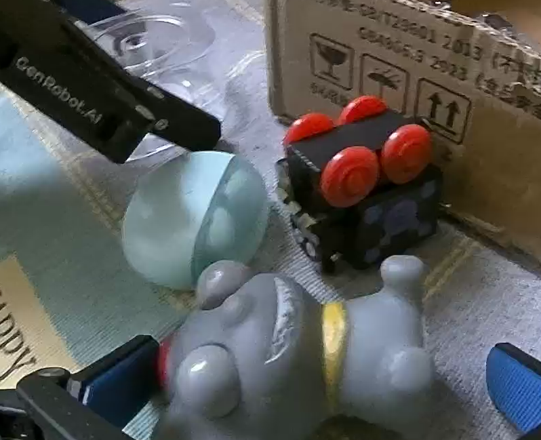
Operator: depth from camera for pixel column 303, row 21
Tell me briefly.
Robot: Around 0.18 metres.
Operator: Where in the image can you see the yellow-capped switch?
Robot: I can't see the yellow-capped switch here.
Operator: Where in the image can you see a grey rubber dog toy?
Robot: column 289, row 358
